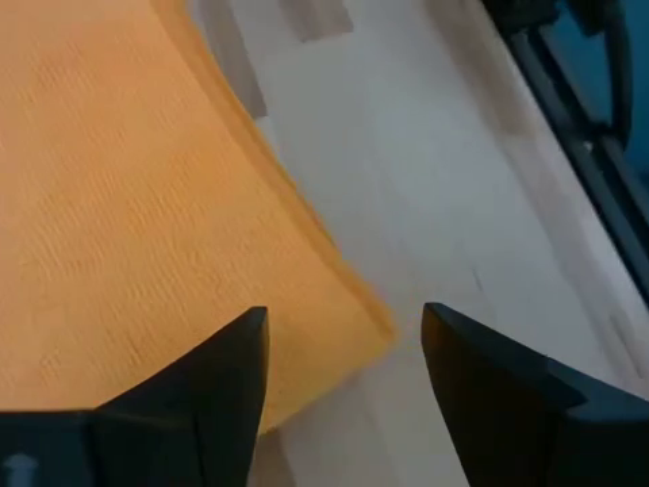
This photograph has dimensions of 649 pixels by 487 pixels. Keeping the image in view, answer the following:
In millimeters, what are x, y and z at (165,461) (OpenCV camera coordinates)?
(-17, 24, 46)

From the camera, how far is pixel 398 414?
134 mm

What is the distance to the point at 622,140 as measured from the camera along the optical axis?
0.554 feet

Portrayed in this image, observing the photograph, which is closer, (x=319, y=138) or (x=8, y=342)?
(x=8, y=342)

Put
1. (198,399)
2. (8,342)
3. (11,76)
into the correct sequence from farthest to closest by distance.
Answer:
(11,76), (8,342), (198,399)

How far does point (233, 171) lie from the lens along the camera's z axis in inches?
5.76

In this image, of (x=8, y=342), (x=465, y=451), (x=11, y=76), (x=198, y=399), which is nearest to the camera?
(x=198, y=399)

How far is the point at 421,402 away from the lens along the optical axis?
0.136 meters

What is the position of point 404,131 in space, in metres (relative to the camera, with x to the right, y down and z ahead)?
(0.029, -0.041, 0.162)

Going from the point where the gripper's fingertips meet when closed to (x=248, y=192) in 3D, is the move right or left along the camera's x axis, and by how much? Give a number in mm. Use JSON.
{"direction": "left", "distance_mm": 30}

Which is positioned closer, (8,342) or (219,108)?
(8,342)

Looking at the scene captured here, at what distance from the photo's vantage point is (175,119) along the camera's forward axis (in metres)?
0.150

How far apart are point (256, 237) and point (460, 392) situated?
79 mm

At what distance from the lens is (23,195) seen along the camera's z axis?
138mm

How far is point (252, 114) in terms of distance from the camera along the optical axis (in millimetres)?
159

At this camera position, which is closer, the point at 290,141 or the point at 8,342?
the point at 8,342

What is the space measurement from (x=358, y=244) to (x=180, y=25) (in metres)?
0.106

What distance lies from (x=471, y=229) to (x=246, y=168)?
0.080 m

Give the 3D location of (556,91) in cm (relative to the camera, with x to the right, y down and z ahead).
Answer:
(8.9, -5.8, 17.2)

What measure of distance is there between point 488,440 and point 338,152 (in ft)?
0.354

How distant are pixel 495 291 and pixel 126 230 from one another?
4.82 inches

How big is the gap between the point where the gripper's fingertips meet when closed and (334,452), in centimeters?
4.6

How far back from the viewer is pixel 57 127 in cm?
14.5

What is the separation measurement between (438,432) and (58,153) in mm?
152

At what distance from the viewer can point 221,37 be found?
16.7 centimetres

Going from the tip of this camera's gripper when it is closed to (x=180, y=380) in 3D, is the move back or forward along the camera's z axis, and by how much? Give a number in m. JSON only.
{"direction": "back", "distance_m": 0.044}

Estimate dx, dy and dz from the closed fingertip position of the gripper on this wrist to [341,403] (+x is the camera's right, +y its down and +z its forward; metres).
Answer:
(0.000, 0.029, 0.023)
